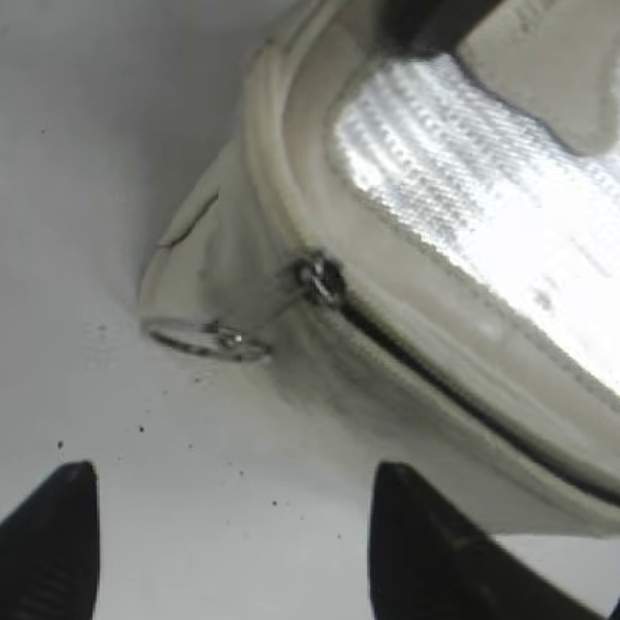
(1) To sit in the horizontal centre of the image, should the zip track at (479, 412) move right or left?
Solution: left
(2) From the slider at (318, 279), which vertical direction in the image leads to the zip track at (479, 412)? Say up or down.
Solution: down
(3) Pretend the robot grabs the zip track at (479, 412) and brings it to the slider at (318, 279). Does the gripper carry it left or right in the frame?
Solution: left
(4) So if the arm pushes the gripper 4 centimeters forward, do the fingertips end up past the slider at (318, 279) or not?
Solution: yes
